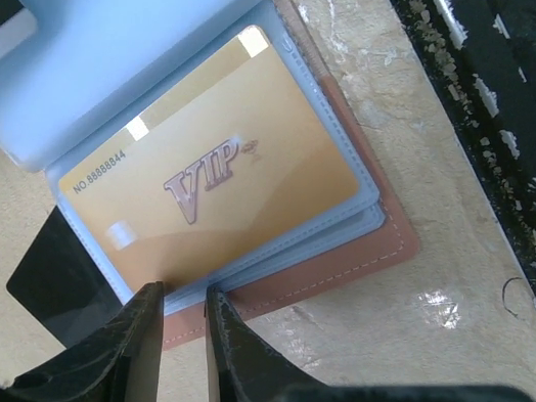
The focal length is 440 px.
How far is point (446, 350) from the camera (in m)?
0.138
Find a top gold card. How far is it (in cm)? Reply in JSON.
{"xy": [223, 169], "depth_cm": 13.0}
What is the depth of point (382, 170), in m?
0.127
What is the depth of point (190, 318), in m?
0.159
